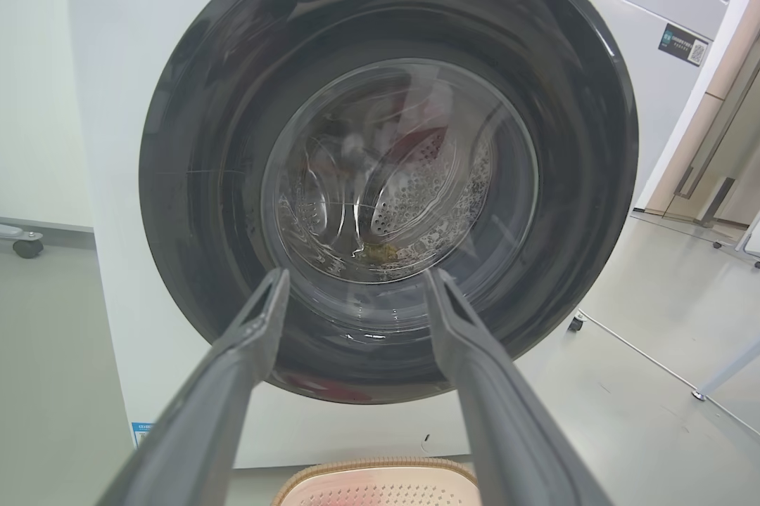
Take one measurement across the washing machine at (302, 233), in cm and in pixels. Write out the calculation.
Actual size: about 53.9 cm
Opposite edges: (95, 233), (618, 233)
Apparent size = 618 - 95 = 523 px
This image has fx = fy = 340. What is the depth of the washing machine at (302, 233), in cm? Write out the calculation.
Distance = focal length * actual size / apparent size = 340 * 53.9 / 523 = 35.0 cm
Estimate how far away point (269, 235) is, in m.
0.345
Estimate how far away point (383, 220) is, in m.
0.402
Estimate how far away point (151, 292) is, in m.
0.344
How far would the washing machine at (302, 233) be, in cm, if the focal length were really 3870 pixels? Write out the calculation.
Distance = focal length * actual size / apparent size = 3870 * 53.9 / 523 = 398.8 cm
